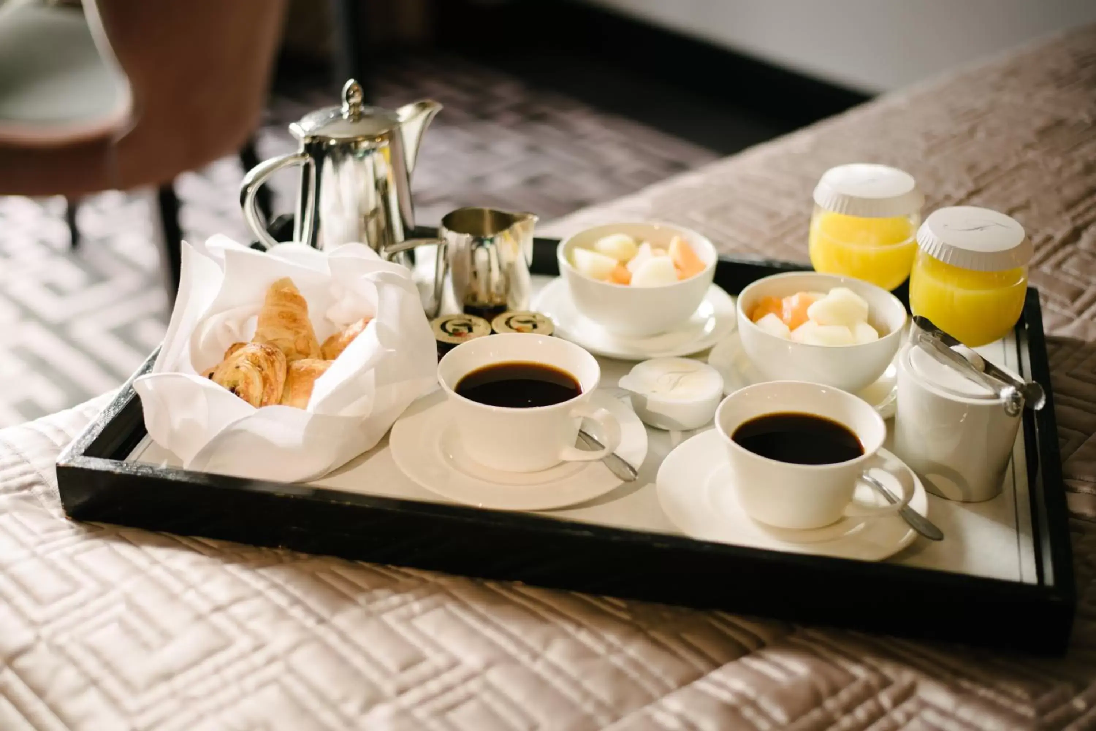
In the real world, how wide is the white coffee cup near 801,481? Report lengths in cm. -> 8.5 cm.
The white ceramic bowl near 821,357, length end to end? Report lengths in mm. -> 102 mm.
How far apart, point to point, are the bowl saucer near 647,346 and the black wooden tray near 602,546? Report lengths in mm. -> 242 mm.
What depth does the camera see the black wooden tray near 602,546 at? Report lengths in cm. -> 89.1 cm.
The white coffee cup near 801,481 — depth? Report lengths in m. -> 0.881 m.
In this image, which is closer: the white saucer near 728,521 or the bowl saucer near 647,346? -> The white saucer.
